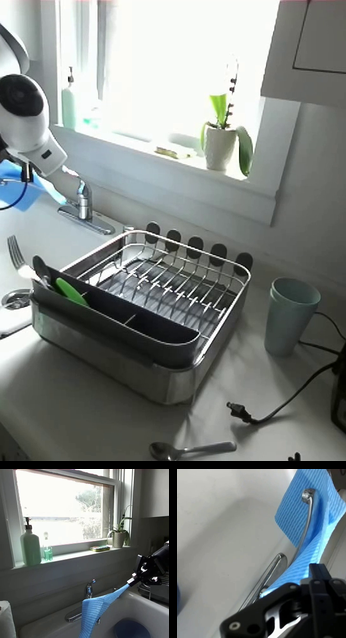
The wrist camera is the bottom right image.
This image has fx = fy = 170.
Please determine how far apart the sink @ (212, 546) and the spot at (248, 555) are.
roughly 108 millimeters
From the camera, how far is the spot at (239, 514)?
567 millimeters, roughly.
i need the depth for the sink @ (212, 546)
Its depth is about 520 millimeters.
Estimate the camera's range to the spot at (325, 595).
Maybe 98 millimeters.
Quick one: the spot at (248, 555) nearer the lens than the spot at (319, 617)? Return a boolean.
false
